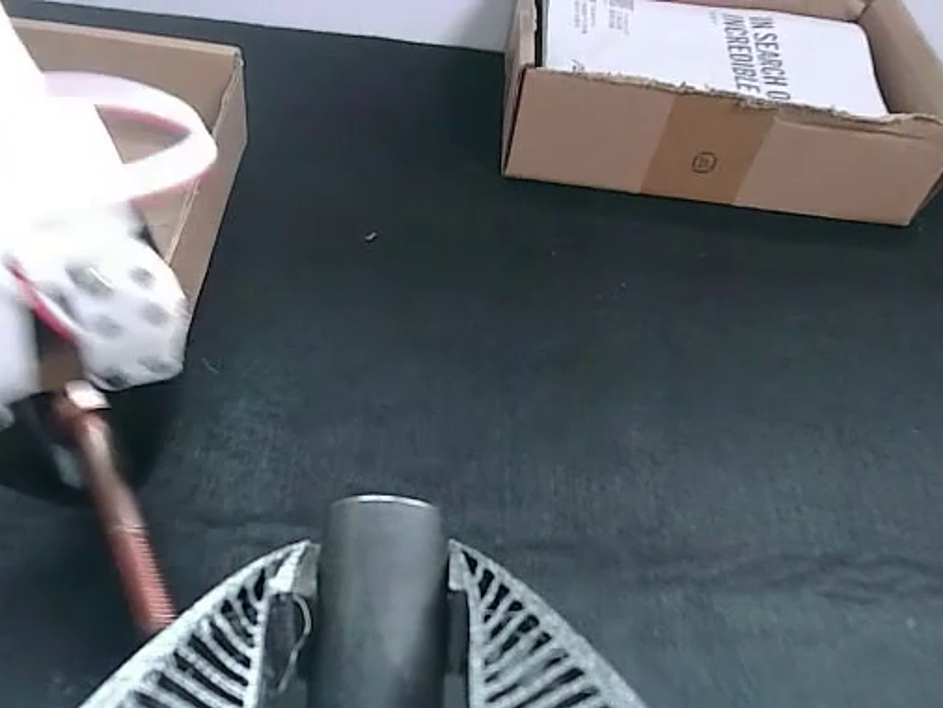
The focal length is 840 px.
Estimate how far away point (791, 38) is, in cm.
39.9
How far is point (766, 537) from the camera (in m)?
0.27
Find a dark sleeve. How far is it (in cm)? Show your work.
Location: (375, 623)
Endpoints: (313, 630), (447, 637)
Apparent span = √((447 - 313)² + (637 - 630)²) = 134 px
Real span ≈ 2.0 cm
Distance from the camera = focal length × real span / apparent span = 840 × 2.0 / 134 = 12.5 cm
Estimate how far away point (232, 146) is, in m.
0.35
